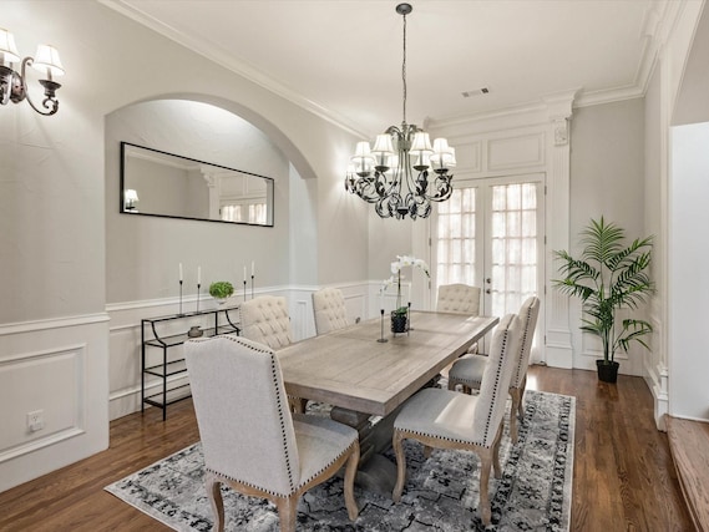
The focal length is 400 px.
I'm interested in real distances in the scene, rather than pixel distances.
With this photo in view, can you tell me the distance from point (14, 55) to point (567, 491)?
3.80 meters

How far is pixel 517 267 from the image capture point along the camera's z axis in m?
4.88

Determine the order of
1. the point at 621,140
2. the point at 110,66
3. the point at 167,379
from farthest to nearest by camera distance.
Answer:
the point at 621,140, the point at 167,379, the point at 110,66

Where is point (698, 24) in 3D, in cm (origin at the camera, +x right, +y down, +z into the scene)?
(189, -132, 212)

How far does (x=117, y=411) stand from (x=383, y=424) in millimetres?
2225

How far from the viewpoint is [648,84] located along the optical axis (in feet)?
12.8

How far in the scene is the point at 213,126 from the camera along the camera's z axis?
421 centimetres

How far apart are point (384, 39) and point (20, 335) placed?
3.33 meters

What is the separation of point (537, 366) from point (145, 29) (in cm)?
503

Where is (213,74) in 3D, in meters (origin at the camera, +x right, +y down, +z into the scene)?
(-1.23, -1.68, 3.56)

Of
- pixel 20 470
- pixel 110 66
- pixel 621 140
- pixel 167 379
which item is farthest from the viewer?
pixel 621 140

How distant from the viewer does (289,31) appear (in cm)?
327

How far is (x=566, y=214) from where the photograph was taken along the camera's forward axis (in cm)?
459

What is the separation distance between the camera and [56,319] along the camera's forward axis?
2563 millimetres

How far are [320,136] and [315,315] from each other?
2.51 m

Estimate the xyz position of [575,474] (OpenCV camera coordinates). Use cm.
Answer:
(134, 126, 238)

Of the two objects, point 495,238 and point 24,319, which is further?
point 495,238

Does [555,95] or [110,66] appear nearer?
[110,66]

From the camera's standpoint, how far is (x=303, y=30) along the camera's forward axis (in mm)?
3248

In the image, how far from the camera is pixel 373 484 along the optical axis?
2.22m

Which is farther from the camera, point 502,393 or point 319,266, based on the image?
point 319,266

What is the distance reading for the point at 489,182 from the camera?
5072 mm

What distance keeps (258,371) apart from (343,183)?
4.17 meters
